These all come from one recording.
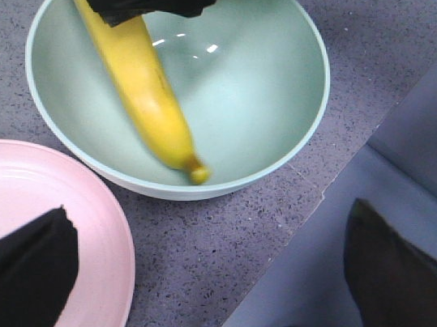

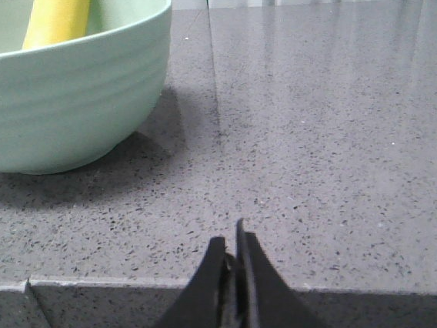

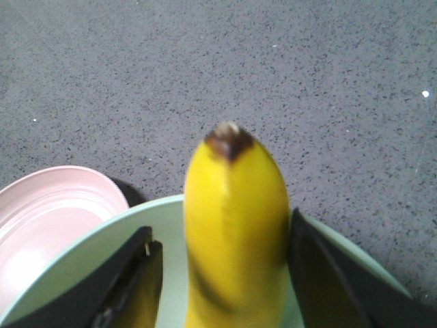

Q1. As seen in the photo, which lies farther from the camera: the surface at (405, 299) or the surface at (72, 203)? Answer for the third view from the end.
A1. surface at (72, 203)

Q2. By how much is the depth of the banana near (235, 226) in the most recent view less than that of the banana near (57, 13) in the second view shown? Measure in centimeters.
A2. 18.9

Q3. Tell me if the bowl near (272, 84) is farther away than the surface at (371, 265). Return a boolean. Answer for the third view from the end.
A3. true

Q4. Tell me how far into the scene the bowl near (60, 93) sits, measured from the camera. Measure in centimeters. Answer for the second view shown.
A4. 20.0

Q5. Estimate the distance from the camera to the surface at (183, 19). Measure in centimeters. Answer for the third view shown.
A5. 44.5

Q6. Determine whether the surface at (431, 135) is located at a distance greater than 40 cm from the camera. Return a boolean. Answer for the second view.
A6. false

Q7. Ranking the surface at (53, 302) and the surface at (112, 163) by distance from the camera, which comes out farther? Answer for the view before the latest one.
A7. surface at (112, 163)

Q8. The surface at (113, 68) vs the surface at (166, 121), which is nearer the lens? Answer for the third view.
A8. surface at (166, 121)

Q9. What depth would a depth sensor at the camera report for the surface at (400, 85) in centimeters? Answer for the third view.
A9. 28.6

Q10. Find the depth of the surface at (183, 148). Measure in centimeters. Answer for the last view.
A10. 31.8

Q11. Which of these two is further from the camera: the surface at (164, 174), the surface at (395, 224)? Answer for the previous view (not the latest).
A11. surface at (164, 174)

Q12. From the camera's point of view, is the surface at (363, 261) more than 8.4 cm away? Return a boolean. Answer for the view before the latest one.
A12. true

